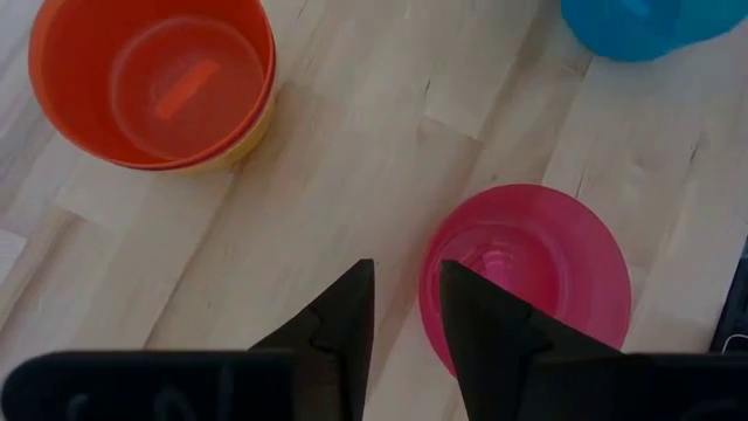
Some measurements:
**Question:** Distance, please: fingertips to the orange bowl at 152,69.
(1) 22.0 cm
(2) 6.9 cm
(3) 3.9 cm
(4) 12.3 cm
**Answer:** (1)

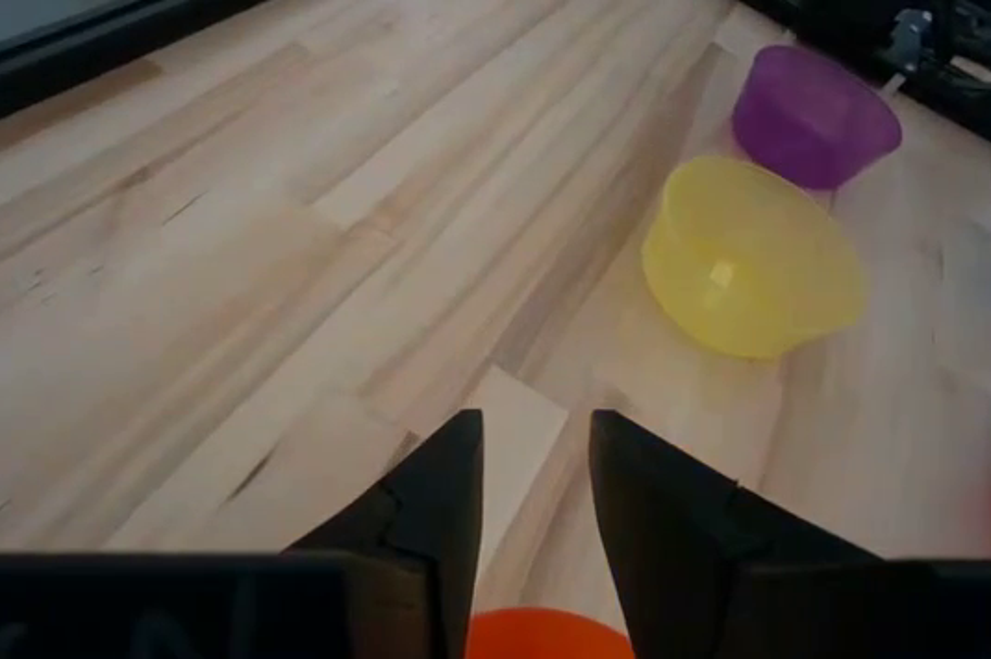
**Question:** Distance, please: fingertips to the yellow bowl at 751,265.
(1) 30.0 cm
(2) 76.2 cm
(3) 47.8 cm
**Answer:** (1)

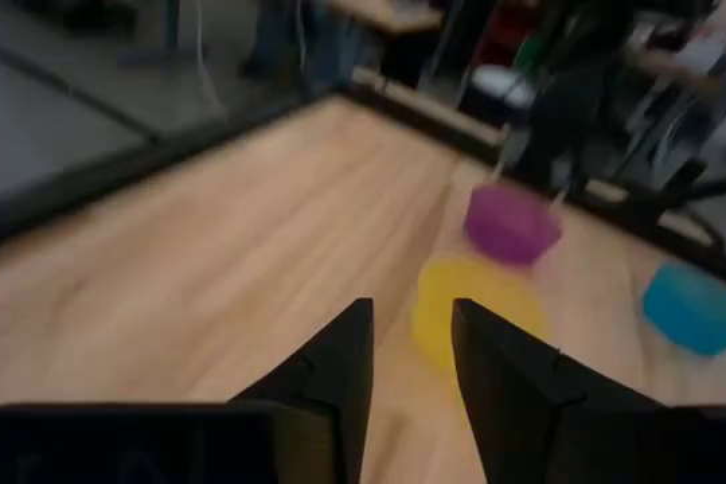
**Question:** Distance, please: fingertips to the purple bowl at 511,226.
(1) 43.8 cm
(2) 69.8 cm
**Answer:** (1)

